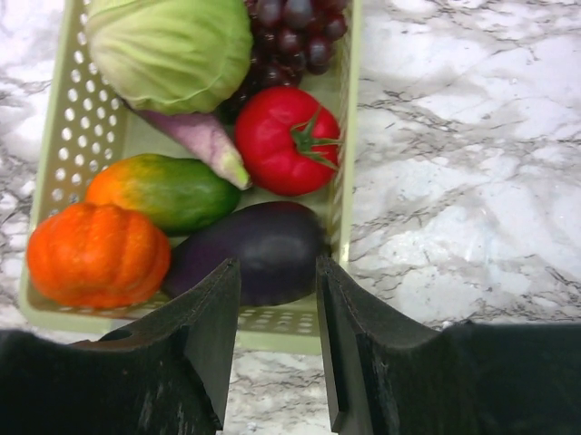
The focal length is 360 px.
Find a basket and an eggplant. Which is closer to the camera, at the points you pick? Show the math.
Basket: pixel (92, 131), depth ≈ 27.9 cm
Eggplant: pixel (277, 239), depth ≈ 22.6 cm
Compare the depths: 22.6 < 27.9
Closer to the camera: eggplant
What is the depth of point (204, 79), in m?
0.207
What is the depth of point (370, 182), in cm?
30.4
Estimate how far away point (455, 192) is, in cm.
29.8
